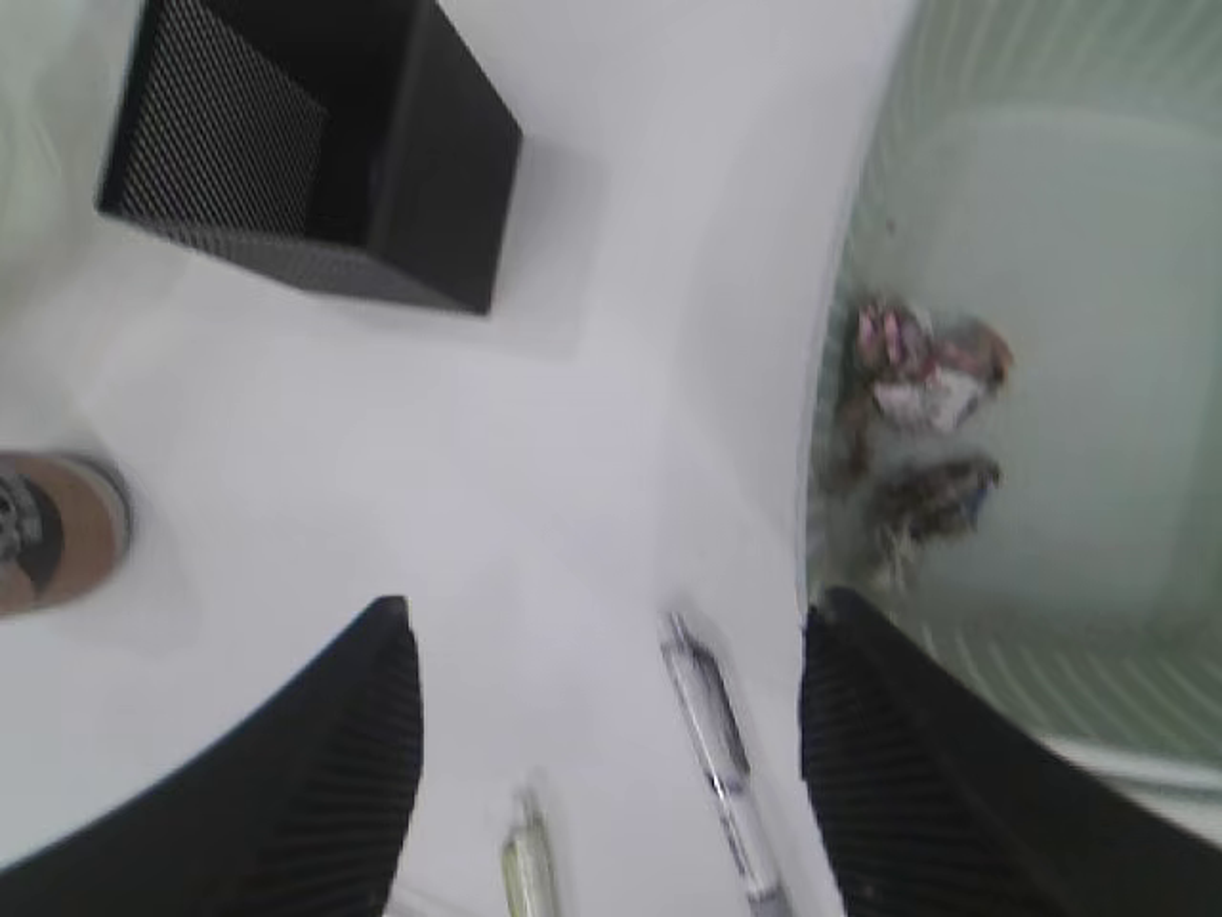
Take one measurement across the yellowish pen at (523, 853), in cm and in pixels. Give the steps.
Actual size ≈ 1.6 cm
Edge pixels: (502, 856), (551, 850)
Apparent size = √((551 - 502)² + (856 - 850)²) = 49 px
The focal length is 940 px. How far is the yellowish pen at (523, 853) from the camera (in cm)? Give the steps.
Depth = focal length × actual size / apparent size = 940 × 1.6 / 49 = 30.7 cm
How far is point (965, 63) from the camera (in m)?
0.28
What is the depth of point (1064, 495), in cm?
29.4
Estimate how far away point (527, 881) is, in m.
0.30
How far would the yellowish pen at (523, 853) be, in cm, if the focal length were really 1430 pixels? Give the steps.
Depth = focal length × actual size / apparent size = 1430 × 1.6 / 49 = 46.7 cm
